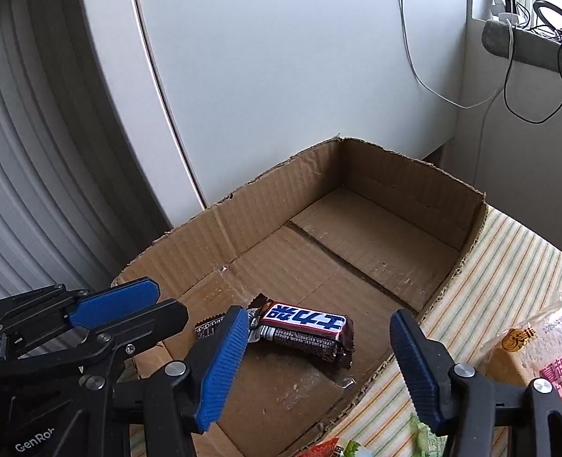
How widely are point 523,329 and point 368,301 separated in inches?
4.72

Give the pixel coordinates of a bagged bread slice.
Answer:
[553, 356]

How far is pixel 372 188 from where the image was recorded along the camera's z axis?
0.925 feet

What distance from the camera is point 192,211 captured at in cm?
27.7

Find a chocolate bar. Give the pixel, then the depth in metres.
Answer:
(304, 325), 0.180 metres

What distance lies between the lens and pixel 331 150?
0.283m

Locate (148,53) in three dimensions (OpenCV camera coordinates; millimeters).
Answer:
(-109, -136, 179)

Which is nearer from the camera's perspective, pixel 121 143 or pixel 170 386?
pixel 170 386

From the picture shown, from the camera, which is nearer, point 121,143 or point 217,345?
point 217,345

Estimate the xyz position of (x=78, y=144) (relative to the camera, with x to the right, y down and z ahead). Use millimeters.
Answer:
(-253, -104, 279)

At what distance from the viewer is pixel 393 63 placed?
0.353m

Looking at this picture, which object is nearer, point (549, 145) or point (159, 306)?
point (159, 306)

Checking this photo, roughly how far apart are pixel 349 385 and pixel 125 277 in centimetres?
17.9

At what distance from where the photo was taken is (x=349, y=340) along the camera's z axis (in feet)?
0.586

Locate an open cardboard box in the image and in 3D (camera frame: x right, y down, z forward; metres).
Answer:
(409, 178), at (0.116, -0.047, 0.242)

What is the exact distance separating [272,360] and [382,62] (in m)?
0.388

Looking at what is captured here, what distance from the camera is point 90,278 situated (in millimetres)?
370

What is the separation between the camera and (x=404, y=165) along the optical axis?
0.240 meters

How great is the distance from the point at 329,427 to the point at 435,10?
0.575 metres

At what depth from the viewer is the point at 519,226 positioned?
0.227 m

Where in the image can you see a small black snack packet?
(208,328)
